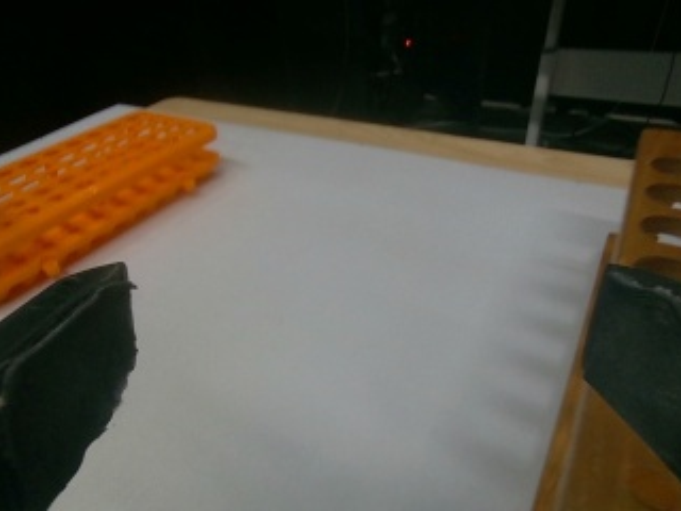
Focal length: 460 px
Query: Estimate the camera's range to pixel x=609, y=92.
A: 59.7 inches
B: 23.7 inches
C: 37.6 inches
D: 94.6 inches
Result: A
Query: If I'm looking through this camera, how far away is pixel x=560, y=67?
A: 60.4 inches
B: 95.5 inches
C: 238.5 inches
D: 150.9 inches
Result: A
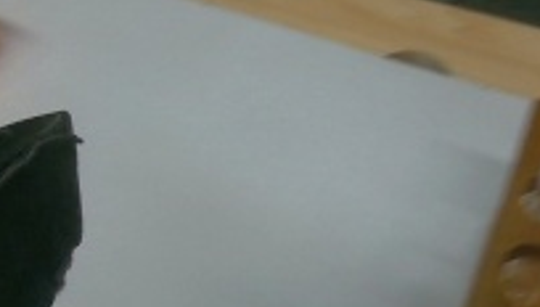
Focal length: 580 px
Query: Estimate the camera's range to pixel x=239, y=297.
A: 6.4 inches
B: 10.3 inches
Result: B
Query: If I'm looking through this camera, how far away is pixel x=136, y=46?
A: 21.8 inches
B: 46.0 inches
C: 31.6 inches
D: 15.0 inches
Result: D
